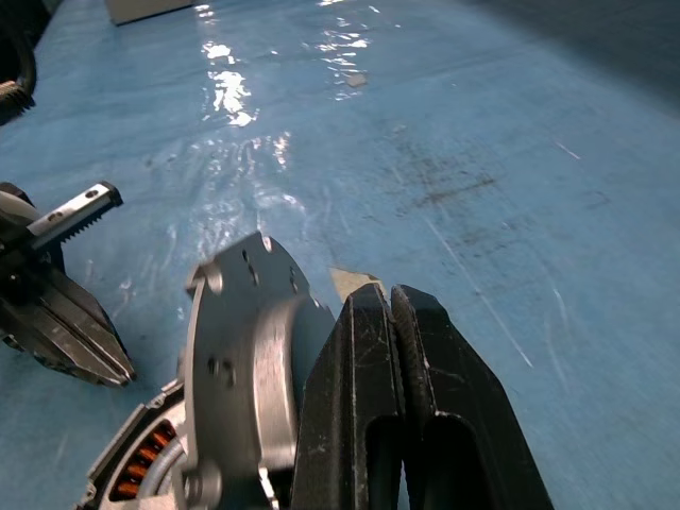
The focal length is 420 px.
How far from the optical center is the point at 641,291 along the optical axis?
0.206 metres

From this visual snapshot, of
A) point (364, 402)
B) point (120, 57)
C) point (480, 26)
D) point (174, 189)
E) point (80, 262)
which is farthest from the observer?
point (120, 57)

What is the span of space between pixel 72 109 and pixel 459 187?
1.359 ft

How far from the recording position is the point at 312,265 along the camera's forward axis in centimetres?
24.7

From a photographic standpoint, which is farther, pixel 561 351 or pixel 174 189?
pixel 174 189

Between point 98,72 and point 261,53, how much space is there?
20.6 cm

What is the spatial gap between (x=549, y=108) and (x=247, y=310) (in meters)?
0.323

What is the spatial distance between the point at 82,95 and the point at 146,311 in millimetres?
359

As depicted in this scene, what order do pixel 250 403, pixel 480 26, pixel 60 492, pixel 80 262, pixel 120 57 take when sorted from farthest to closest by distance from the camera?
pixel 120 57 → pixel 480 26 → pixel 80 262 → pixel 60 492 → pixel 250 403

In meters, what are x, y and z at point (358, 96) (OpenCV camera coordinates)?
(0.023, -0.147, 0.383)

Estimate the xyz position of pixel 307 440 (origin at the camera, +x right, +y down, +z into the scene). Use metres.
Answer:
(-0.004, 0.027, 0.061)

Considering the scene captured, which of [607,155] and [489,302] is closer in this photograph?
[489,302]

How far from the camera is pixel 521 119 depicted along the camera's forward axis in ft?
1.069

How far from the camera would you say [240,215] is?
286mm

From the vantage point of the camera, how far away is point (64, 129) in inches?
16.48

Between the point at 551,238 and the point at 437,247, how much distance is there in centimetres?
6.4

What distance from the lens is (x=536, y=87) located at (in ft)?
1.167

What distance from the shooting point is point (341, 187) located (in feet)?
0.962

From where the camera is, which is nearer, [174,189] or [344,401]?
[344,401]

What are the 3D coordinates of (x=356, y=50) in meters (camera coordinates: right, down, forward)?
(0.025, -0.225, 0.454)

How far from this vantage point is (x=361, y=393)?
64 millimetres

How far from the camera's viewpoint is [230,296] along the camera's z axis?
0.106m

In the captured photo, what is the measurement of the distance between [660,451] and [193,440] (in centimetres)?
17.7
